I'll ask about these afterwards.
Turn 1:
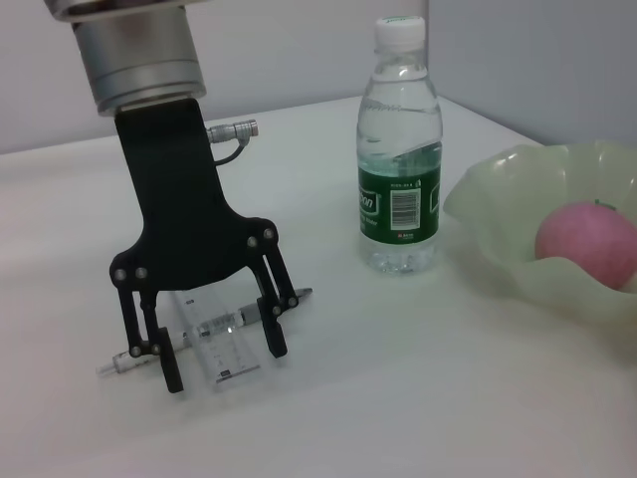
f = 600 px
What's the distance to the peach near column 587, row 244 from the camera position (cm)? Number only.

38

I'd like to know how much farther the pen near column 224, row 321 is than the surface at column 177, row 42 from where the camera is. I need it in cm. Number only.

12

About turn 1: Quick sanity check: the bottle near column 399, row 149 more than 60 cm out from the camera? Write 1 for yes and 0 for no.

0

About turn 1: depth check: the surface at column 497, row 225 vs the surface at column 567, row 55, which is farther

surface at column 567, row 55

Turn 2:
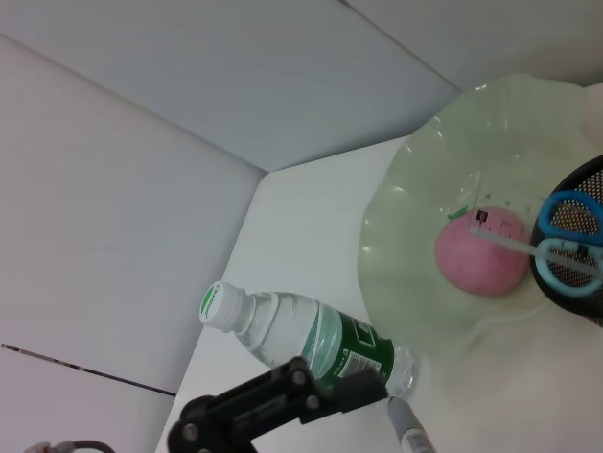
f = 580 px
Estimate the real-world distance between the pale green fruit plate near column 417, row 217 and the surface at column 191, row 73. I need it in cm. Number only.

33

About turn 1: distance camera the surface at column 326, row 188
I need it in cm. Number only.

59

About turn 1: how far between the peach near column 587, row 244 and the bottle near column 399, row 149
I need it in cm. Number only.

13

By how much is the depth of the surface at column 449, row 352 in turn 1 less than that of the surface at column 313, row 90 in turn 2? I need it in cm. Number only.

24

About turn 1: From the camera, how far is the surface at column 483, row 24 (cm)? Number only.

72

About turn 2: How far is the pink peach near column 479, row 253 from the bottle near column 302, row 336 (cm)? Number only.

14

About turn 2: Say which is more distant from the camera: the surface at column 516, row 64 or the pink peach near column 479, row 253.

surface at column 516, row 64

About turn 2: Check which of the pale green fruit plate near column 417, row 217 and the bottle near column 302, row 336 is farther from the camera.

pale green fruit plate

